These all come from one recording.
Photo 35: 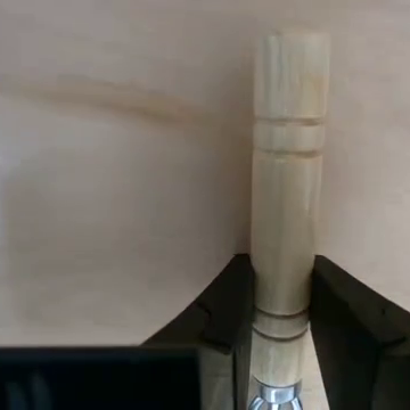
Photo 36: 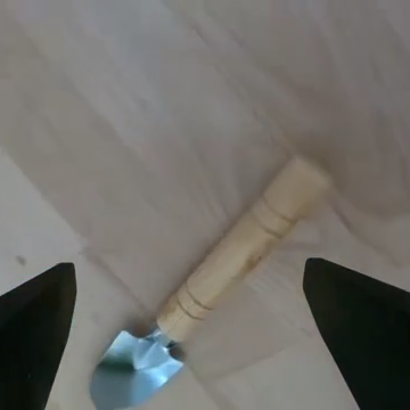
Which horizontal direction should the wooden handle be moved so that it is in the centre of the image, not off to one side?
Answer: Left.
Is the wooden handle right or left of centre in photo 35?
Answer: Right.
